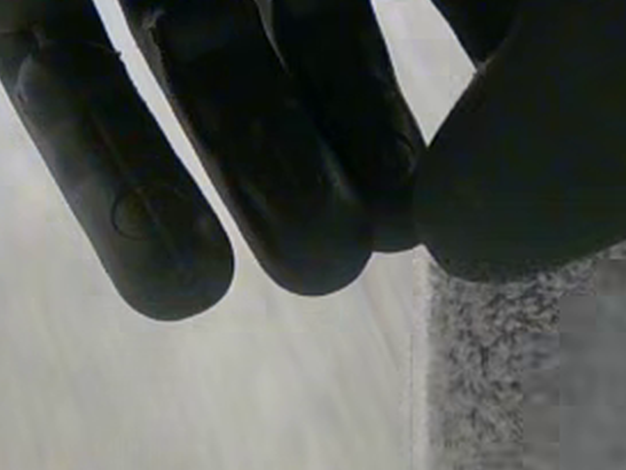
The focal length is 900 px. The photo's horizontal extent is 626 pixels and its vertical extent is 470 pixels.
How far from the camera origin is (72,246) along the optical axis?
2.204 feet

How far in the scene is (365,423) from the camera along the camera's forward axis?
61.3 cm

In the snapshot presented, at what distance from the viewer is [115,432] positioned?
612 mm

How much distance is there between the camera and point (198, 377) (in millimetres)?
629

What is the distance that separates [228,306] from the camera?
65.2 centimetres

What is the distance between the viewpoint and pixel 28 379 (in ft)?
2.064

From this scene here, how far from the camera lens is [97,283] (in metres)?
0.659
